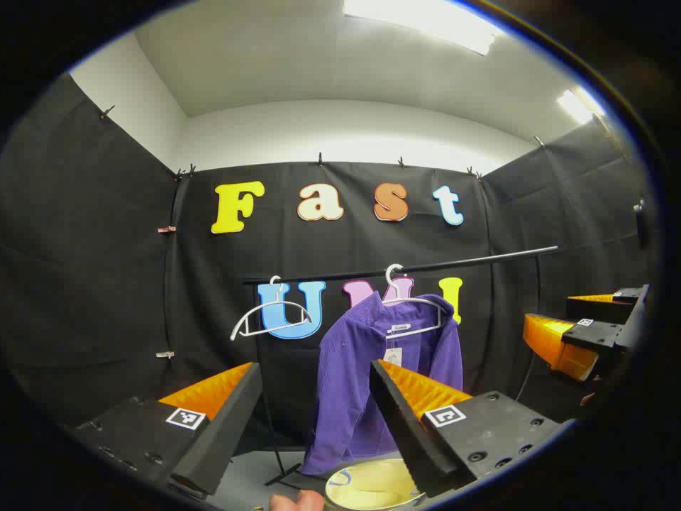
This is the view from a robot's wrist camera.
point-to-point distance the black rail at <427, 267>–point <246, 124> (centimeters): 202.2
the black rail at <427, 267> distance from lens (centimeters): 51.3
farther of the purple jacket at <356, 376> and point <414, 221>: point <414, 221>
point <269, 140> distance to camera (centimeters): 158.2
viewer distance to point <246, 124> (centimeters): 159.2
nearest to cam (point <204, 169>|point <428, 107>): point <204, 169>
